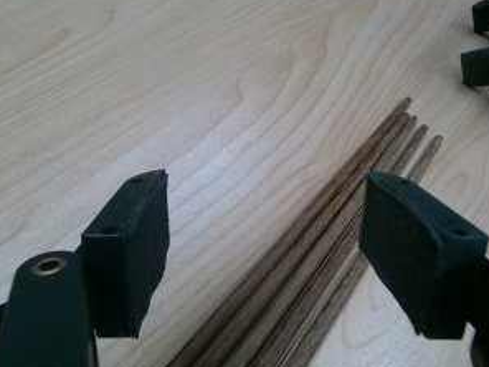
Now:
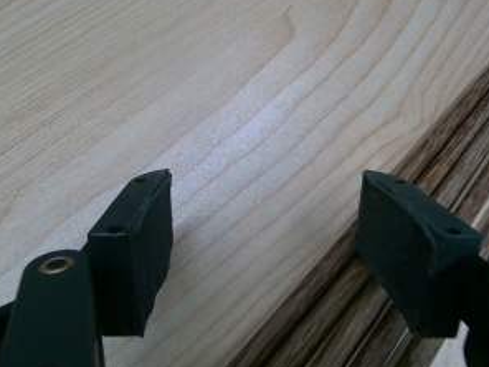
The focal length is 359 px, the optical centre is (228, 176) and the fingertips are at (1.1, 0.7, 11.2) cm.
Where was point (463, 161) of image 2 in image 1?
[356, 192]
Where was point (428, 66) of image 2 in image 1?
[336, 127]
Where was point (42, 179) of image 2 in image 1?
[51, 201]
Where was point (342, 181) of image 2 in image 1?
[274, 206]
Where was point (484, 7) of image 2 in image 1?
[375, 87]
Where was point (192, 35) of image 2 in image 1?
[166, 97]
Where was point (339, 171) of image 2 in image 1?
[272, 199]
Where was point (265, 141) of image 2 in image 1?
[220, 176]
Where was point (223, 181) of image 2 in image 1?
[190, 204]
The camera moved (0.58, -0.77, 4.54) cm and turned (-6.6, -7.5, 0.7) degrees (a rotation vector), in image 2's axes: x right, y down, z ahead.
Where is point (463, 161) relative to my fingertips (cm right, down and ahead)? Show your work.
Match in image 1: (356, 192)
Lens distortion: small
Without the rotation = (356, 192) rotated by (6.6, 7.5, -0.7) degrees = (412, 148)
Shift in x = 412 - 463 = -51 px
Pixels from centre = 412 - 228 = 184 px
Depth = (focal length × move right - pixels from centre × move ahead) / shift = (359 × 0.58 - 184 × 4.54) / (-51) = (208.22 - 835.36) / (-51) = -627.14 / (-51) = 12.3 cm
Right of the camera = (x - centre x) × depth / focal length = (463 - 228) × 12.3 / 359 = 8.1 cm
Down from the camera = (y - centre y) × depth / focal length = (161 - 176) × 12.3 / 359 = -0.5 cm
Offset = (right, down, depth) - fingertips = (8.1, -0.5, 12.3) - (1.1, 0.7, 11.2) = (7.0, -1.2, 1.1) cm
Between the fingers? no
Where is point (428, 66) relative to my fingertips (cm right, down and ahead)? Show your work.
Match in image 1: (336, 127)
Lens distortion: small
Without the rotation = (336, 127) rotated by (6.6, 7.5, -0.7) degrees = (392, 79)
Shift in x = 392 - 428 = -36 px
Pixels from centre = 392 - 228 = 164 px
Depth = (focal length × move right - pixels from centre × move ahead) / shift = (359 × 0.58 - 164 × 4.54) / (-36) = (208.22 - 744.56) / (-36) = -536.34 / (-36) = 14.9 cm
Right of the camera = (x - centre x) × depth / focal length = (428 - 228) × 14.9 / 359 = 8.3 cm
Down from the camera = (y - centre y) × depth / focal length = (66 - 176) × 14.9 / 359 = -4.6 cm
Offset = (right, down, depth) - fingertips = (8.3, -4.6, 14.9) - (1.1, 0.7, 11.2) = (7.2, -5.3, 3.7) cm
Between the fingers? no
